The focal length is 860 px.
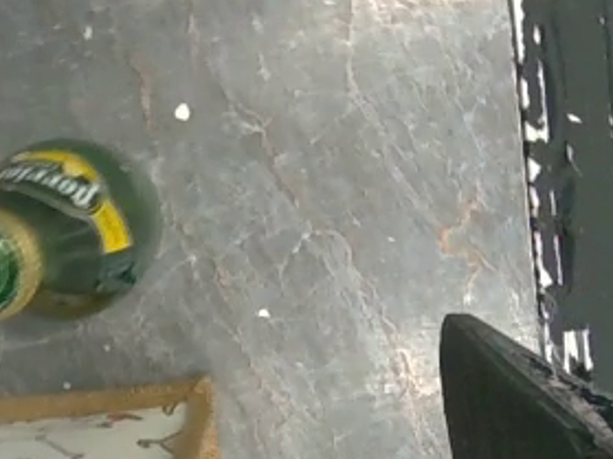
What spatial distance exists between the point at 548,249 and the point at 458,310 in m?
0.049

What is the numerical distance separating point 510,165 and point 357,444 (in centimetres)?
14.5

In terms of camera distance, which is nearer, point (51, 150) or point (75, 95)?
point (51, 150)

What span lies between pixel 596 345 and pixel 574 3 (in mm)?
154

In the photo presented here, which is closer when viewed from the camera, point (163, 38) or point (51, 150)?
point (51, 150)

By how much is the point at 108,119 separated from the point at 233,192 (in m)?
0.065

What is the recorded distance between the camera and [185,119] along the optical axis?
38.0cm

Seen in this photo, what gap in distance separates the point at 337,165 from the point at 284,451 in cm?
13.3

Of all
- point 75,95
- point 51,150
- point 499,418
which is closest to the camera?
point 499,418

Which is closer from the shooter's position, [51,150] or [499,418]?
[499,418]

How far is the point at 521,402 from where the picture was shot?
108 millimetres

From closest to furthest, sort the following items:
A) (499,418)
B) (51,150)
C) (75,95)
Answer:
(499,418)
(51,150)
(75,95)

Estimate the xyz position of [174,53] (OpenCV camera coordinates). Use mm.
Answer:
(-59, -78, 377)

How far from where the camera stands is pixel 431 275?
0.395 meters

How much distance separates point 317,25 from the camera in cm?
38.1

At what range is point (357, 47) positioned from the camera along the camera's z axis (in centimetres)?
38.4

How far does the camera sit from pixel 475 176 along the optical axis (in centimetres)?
39.3

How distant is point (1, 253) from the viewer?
197mm

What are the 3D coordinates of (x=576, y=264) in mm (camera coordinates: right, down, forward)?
(121, 16, 400)

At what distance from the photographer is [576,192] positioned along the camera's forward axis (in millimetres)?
397

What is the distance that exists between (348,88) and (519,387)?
0.287 metres

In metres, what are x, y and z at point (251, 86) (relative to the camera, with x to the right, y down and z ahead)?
(-0.025, -0.064, 0.381)

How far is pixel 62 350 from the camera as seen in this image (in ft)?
1.263
